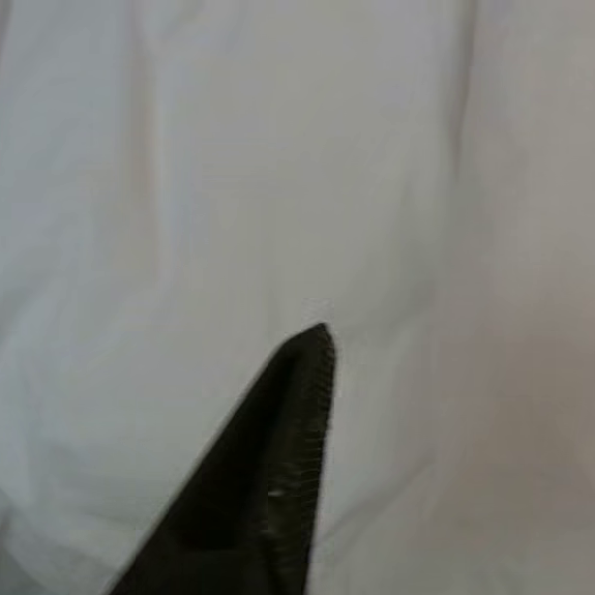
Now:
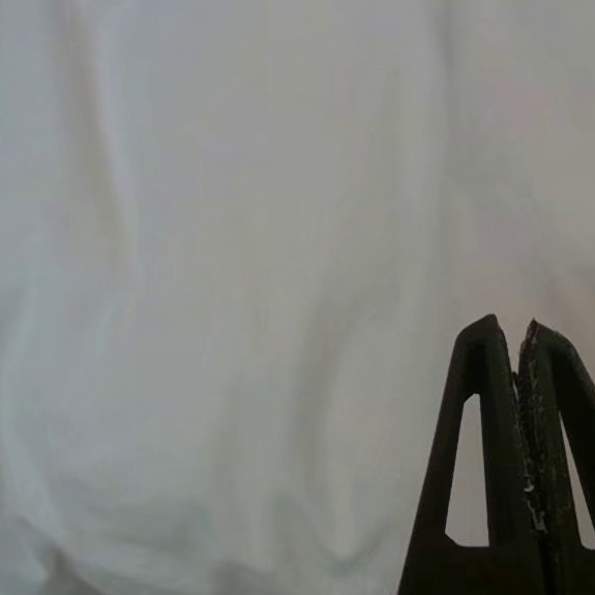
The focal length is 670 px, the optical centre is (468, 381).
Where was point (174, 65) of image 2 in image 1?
[223, 109]
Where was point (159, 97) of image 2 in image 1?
[206, 133]
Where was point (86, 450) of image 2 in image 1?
[75, 423]
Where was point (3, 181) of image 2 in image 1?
[46, 174]
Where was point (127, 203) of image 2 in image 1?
[162, 214]
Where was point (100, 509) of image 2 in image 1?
[74, 480]
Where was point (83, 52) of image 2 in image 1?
[142, 81]
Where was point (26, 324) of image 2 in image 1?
[42, 302]
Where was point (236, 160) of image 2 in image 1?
[266, 198]
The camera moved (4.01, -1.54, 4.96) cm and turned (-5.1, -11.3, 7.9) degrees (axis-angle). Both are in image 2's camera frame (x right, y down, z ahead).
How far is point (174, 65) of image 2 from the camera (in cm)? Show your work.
In image 1: (223, 109)
Lens distortion: small
Without the rotation = (223, 109) rotated by (5.1, 11.3, -7.9) degrees = (320, 82)
Shift in x = 320 - 174 = 146 px
Pixels from centre = 320 - 468 = -148 px
Depth = (focal length × move right - pixels from centre × move ahead) / shift = (670 × 4.01 - (-148) × 4.96) / 146 = (2686.7 - (-734.08)) / 146 = 3420.78 / 146 = 23.4 cm
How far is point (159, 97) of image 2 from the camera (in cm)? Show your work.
In image 1: (206, 133)
Lens distortion: small
Without the rotation = (206, 133) rotated by (5.1, 11.3, -7.9) degrees = (309, 109)
Shift in x = 309 - 159 = 150 px
Pixels from centre = 309 - 468 = -159 px
Depth = (focal length × move right - pixels from centre × move ahead) / shift = (670 × 4.01 - (-159) × 4.96) / 150 = (2686.7 - (-788.64)) / 150 = 3475.34 / 150 = 23.2 cm
